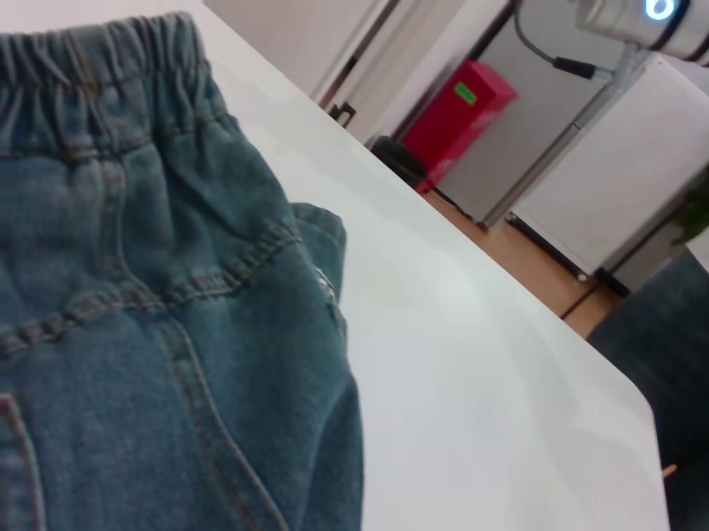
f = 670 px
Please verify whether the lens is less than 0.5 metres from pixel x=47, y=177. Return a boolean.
True
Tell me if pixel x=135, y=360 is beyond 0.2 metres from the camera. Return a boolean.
True
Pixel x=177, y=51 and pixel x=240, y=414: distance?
Roughly 0.165 metres.
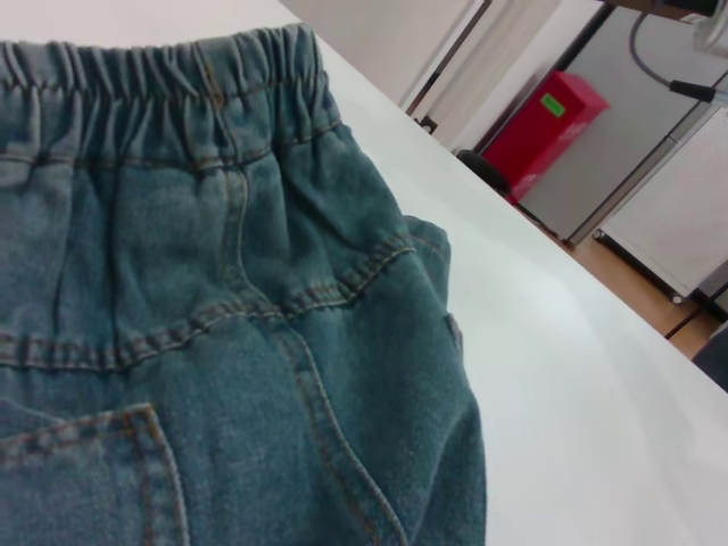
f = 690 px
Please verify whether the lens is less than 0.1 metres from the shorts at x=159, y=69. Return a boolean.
False
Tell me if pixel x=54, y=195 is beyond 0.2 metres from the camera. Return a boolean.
True
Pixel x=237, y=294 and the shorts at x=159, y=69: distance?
Roughly 0.098 metres.
